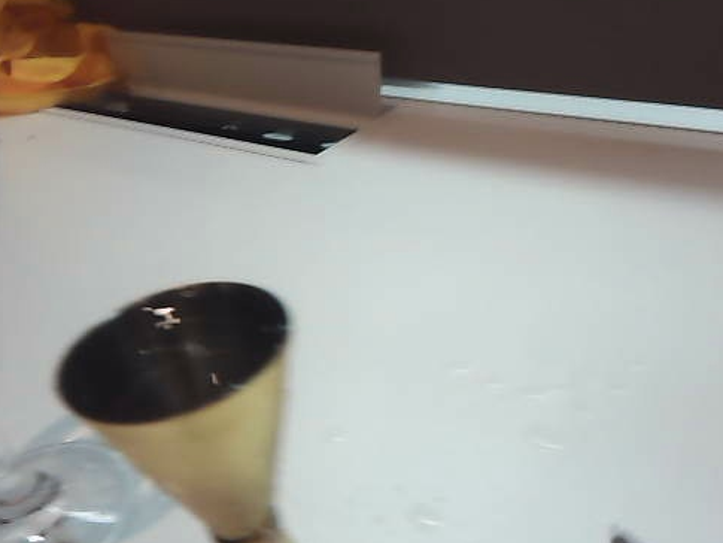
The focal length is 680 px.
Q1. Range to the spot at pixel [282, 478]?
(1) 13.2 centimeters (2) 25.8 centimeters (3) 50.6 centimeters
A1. 2

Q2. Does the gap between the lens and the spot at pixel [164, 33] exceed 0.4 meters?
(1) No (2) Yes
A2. 2

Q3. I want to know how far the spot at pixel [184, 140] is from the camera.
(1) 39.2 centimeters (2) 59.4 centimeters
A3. 2

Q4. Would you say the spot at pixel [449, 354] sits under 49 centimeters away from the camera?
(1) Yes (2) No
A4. 1

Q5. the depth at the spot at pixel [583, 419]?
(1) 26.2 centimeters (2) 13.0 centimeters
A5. 1

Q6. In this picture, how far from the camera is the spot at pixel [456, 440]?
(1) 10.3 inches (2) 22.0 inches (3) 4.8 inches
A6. 1

